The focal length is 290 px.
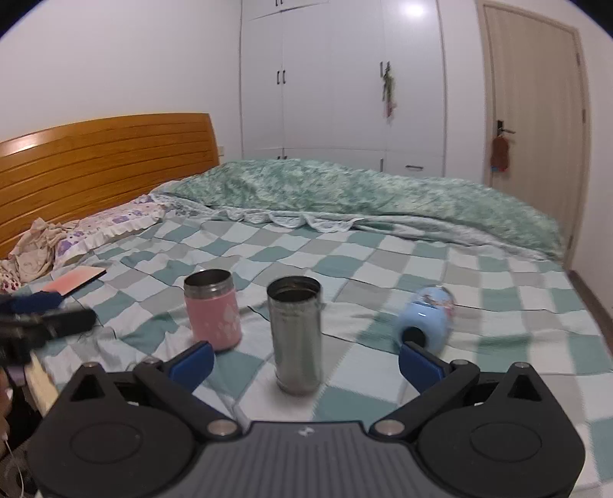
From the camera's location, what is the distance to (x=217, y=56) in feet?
5.80

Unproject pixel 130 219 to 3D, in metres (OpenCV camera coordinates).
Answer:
(-0.751, -0.232, 1.009)

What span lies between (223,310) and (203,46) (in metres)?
2.33

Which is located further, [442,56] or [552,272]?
[442,56]

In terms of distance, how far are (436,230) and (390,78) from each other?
59.28 inches

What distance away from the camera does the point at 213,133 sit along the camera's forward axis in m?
1.93

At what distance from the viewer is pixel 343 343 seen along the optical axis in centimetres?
44.5

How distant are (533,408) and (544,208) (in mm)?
2275

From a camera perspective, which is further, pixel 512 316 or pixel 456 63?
pixel 456 63

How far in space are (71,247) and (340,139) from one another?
190.3cm

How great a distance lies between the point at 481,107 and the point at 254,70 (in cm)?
186.7

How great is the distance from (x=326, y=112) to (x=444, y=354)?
6.812 ft

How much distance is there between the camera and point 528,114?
4.300 feet

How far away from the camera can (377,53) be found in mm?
1580

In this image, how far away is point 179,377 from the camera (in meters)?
0.10

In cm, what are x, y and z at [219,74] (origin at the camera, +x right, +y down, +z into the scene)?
(-75.8, -167.3, 186.6)

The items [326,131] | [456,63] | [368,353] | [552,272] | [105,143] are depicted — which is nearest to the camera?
[368,353]

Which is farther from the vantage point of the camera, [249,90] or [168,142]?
[249,90]

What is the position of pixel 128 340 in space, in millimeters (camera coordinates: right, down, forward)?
(-315, 113, 413)

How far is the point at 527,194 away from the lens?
5.094ft

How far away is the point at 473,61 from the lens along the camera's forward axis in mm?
1316

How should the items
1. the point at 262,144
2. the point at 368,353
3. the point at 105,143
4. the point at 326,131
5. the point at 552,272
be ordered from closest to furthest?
the point at 368,353 < the point at 552,272 < the point at 105,143 < the point at 326,131 < the point at 262,144

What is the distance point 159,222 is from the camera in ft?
3.67
